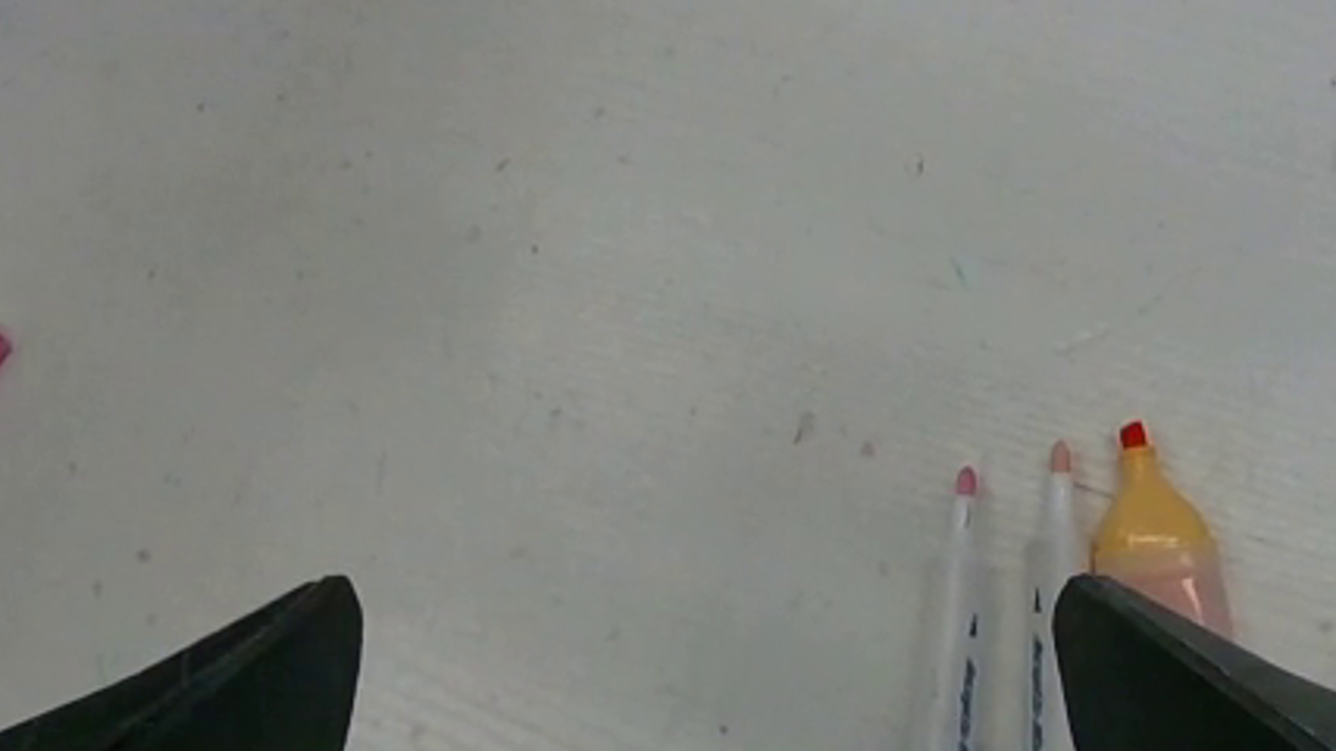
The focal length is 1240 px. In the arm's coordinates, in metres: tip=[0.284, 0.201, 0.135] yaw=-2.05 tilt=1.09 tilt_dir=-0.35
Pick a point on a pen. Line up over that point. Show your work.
Pen: at (946, 699)
Spot straight below the gripper: (851, 598)
Offset right in the image ≈ 0.019 m
Offset up in the image ≈ -0.022 m
Image right, in the arm's axes = (cos(yaw), sin(yaw)) = (cos(-2.05), sin(-2.05)) = (-0.461, -0.887)
Image up, in the arm's axes = (-sin(yaw), cos(yaw)) = (0.887, -0.461)
Move = offset right × image right + offset up × image up = 0.019 × (-0.461, -0.887) + (-0.022) × (0.887, -0.461) = (-0.028, -0.007) m
Goal = tip + move = (0.284, 0.201) + (-0.028, -0.007) = (0.256, 0.194) m
Distance to move = √((-0.028)² + (-0.007)²) = 0.029 m
Lined up already (within 0.02 m)? 0.029 ≥ 0.02, so no
